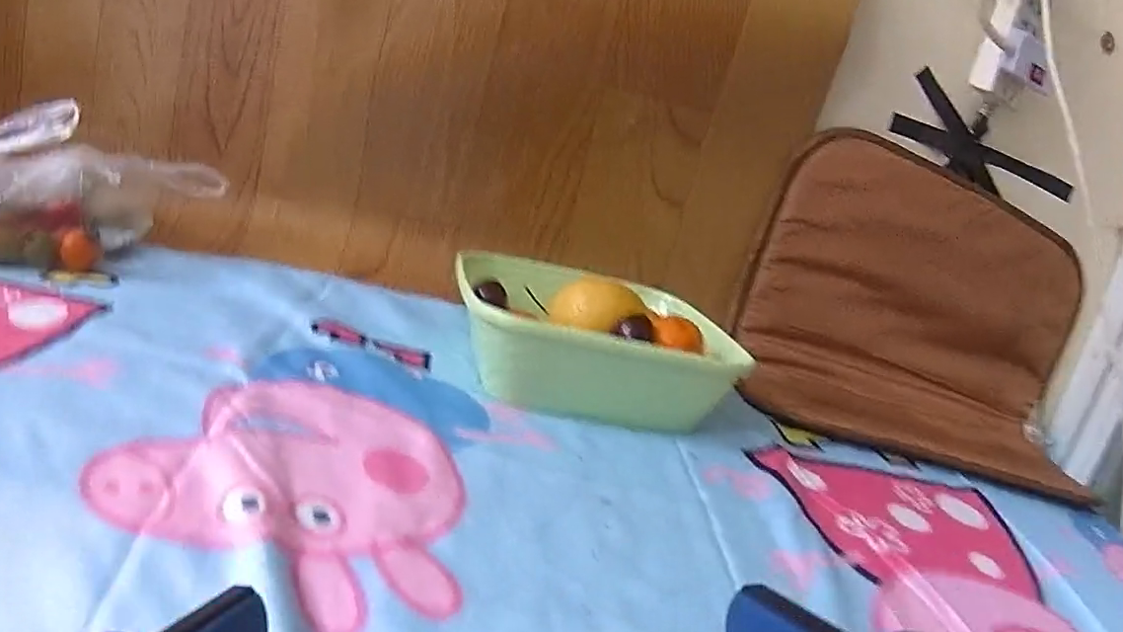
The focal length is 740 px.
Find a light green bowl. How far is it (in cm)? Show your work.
Location: (529, 364)
Edges: (470, 322), (741, 378)
Apparent span = √((741 - 470)² + (378 - 322)²) = 277 px
Actual span ≈ 15.7 cm
Depth = focal length × actual span / apparent span = 740 × 15.7 / 277 = 41.9 cm
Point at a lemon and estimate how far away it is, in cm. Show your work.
Location: (589, 302)
Edges: (554, 296), (646, 313)
Apparent span = √((646 - 554)² + (313 - 296)²) = 94 px
Actual span ≈ 5.8 cm
Depth = focal length × actual span / apparent span = 740 × 5.8 / 94 = 45.7 cm
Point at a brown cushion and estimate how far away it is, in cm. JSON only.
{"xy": [908, 316], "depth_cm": 59.9}
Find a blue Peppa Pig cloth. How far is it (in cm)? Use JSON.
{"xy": [8, 462], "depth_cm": 25.4}
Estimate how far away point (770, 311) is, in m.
0.606
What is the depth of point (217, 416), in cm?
32.8
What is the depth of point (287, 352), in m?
0.410
